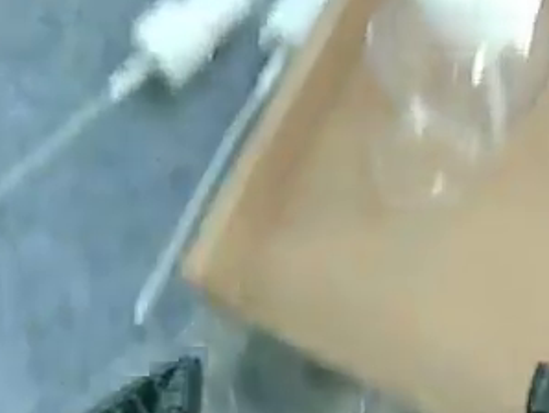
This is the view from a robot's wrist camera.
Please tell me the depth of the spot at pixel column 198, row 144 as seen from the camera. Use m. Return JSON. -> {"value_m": 0.269}
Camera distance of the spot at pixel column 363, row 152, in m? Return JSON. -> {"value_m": 0.260}
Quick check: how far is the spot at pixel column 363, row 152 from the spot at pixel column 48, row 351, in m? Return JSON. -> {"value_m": 0.116}
